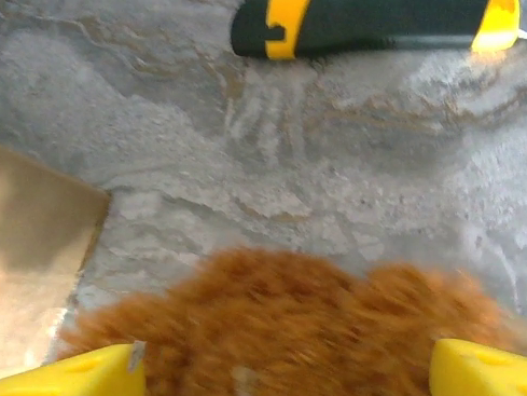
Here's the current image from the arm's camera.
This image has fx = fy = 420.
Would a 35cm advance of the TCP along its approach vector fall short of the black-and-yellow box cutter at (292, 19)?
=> no
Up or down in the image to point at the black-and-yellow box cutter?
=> up
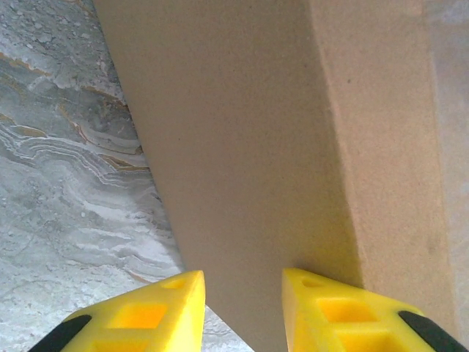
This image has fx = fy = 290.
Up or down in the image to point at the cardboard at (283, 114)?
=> up
